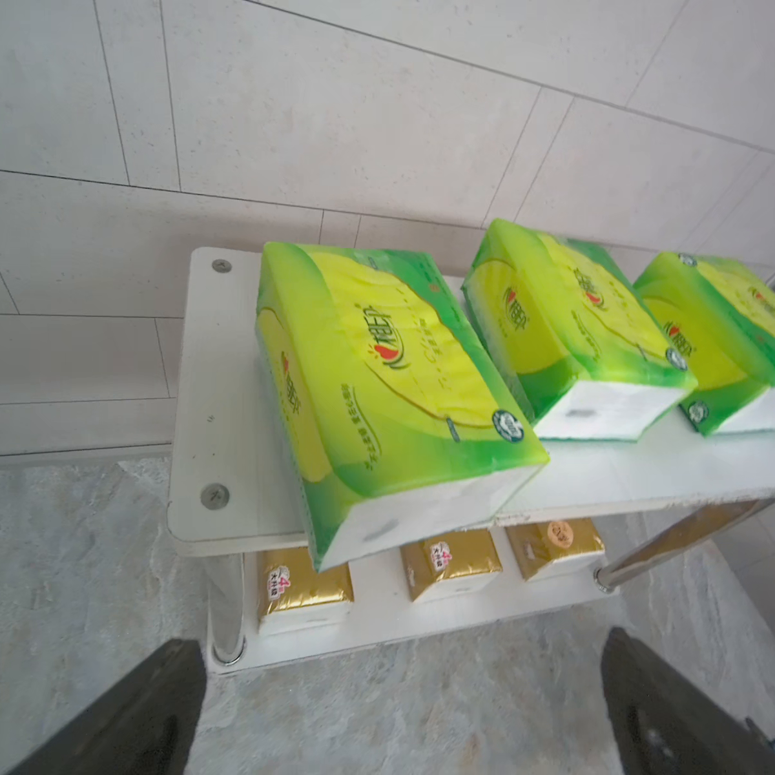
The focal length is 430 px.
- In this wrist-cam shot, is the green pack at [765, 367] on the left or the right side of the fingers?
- Right
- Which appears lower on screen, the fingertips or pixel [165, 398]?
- The fingertips
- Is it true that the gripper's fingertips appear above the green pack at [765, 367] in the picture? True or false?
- False
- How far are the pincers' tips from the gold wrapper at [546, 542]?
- 42.7 cm
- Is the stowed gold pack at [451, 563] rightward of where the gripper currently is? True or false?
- True
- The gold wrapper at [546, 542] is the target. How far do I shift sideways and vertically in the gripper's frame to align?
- Right by 15.5 cm, then down by 25.6 cm
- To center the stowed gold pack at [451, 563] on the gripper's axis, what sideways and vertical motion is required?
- Right by 4.4 cm, then down by 23.8 cm
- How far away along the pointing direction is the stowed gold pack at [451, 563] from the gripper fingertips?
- 25.7 cm
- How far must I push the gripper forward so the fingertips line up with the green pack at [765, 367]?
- 20.8 cm
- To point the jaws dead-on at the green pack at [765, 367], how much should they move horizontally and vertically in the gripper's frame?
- Right by 24.1 cm, then down by 2.2 cm
